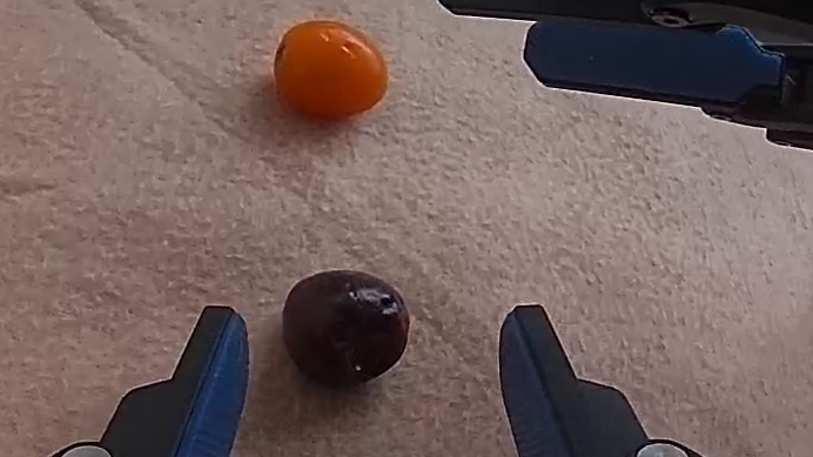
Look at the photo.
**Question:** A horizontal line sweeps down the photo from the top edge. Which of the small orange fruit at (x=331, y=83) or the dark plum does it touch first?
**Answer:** the small orange fruit

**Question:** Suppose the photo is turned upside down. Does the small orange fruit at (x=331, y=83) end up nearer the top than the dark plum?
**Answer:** no

